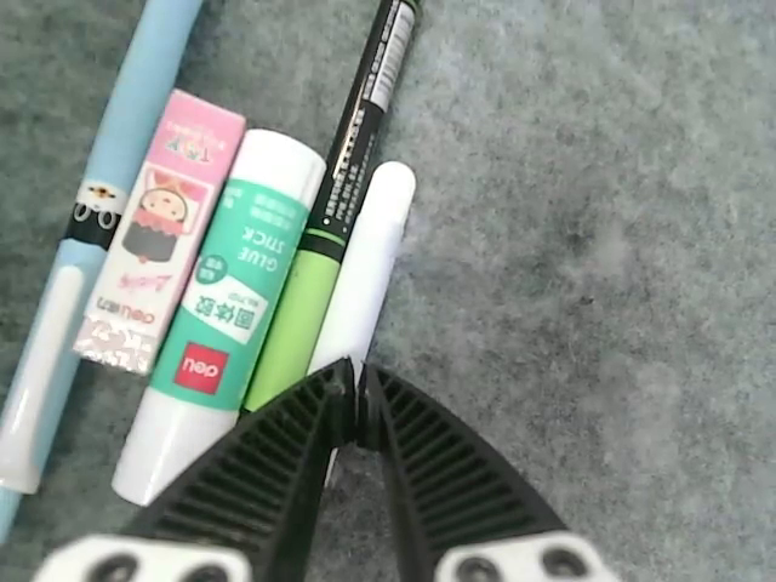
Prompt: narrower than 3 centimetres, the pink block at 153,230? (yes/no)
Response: Yes

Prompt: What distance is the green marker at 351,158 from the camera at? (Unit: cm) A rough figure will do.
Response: About 14 centimetres

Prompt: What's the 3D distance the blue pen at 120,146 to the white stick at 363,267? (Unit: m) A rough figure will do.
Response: About 0.06 metres

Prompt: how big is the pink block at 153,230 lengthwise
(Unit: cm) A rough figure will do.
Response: About 6 centimetres

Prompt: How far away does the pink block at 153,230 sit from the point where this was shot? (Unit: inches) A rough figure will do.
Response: About 5 inches

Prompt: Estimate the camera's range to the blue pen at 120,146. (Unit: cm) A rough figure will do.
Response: About 12 centimetres

